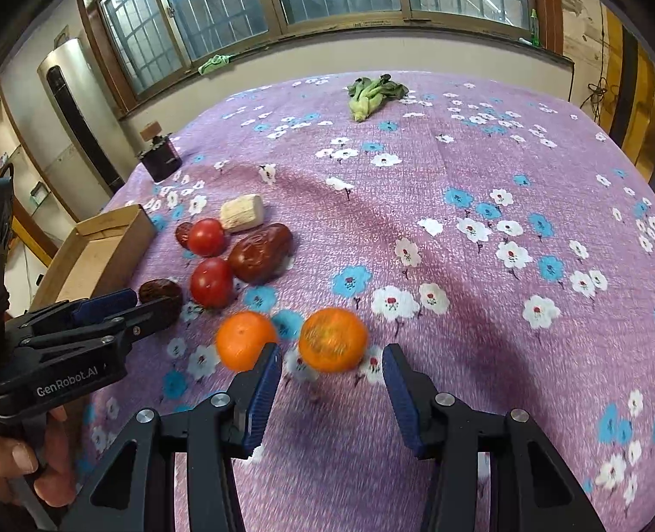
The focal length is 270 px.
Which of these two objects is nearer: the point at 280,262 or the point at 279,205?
the point at 280,262

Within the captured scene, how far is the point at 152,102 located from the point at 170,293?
1.881 metres

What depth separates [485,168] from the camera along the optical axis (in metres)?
0.203

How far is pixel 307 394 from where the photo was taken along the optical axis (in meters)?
0.123

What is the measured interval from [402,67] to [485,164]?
1.060 m

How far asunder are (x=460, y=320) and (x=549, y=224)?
12.6 centimetres

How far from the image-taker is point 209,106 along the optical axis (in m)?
1.251

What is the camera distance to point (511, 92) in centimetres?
34.4

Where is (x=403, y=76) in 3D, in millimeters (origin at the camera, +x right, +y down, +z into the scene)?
(151, -388, 423)

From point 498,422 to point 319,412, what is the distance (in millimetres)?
84

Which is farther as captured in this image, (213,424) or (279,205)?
(279,205)

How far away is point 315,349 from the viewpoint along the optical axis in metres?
0.115

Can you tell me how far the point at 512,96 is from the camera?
0.330 meters

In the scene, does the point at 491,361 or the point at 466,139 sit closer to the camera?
the point at 491,361

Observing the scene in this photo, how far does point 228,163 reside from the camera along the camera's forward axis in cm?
25.9

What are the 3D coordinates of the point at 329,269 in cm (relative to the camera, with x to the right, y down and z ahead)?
(0.1, 0.2, 16.7)

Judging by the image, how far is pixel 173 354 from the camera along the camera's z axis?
15.2 centimetres
